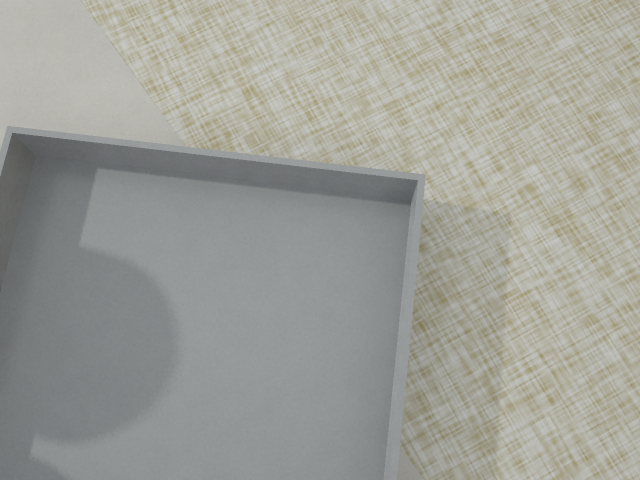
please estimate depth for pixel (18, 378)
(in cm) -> 29.8
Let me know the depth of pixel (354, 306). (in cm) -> 30.5
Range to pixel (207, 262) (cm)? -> 31.2
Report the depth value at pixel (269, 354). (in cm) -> 30.0
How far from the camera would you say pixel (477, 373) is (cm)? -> 30.0
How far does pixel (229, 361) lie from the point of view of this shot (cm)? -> 29.9
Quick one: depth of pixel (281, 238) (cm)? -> 31.4
